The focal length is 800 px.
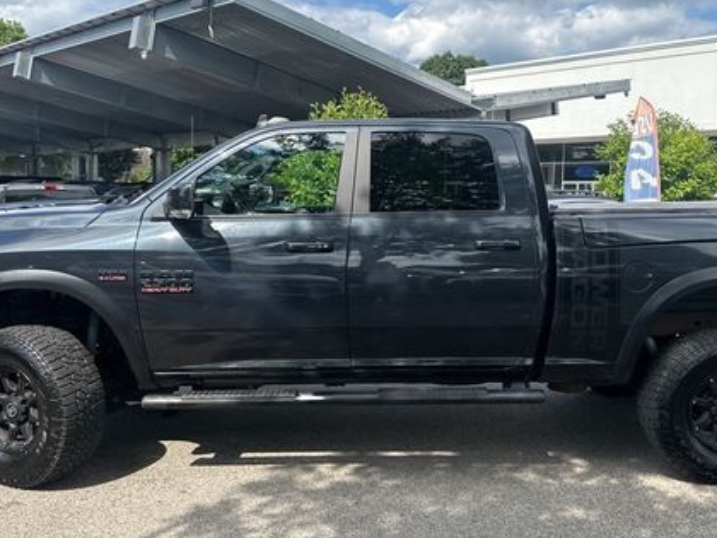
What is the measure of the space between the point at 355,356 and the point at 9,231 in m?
2.06

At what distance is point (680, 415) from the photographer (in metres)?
4.38

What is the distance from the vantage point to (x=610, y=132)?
30.4 metres

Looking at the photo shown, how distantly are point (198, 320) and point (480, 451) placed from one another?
193 centimetres

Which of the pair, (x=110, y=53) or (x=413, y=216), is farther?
(x=110, y=53)

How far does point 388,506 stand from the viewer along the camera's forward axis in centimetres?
420

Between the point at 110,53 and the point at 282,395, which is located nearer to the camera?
the point at 282,395

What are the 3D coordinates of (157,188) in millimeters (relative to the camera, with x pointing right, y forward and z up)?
(-1142, 4684, 460)

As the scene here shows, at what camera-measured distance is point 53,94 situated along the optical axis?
87.8 feet

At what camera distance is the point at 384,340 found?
14.9 ft

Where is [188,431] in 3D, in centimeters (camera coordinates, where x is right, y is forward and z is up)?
(-115, 558, -110)

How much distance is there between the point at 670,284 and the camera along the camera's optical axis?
438cm

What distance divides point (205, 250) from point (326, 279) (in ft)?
2.24

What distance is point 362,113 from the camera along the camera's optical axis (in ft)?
51.8

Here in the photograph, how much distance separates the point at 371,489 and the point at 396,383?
0.61 meters

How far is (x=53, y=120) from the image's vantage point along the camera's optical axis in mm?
31381

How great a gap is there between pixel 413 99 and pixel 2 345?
1753 centimetres

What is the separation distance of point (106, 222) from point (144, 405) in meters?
1.04

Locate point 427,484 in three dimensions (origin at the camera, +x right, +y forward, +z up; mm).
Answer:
(388, 4500, -1199)

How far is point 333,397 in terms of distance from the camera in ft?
14.6

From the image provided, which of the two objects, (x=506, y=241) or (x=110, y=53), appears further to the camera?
(x=110, y=53)
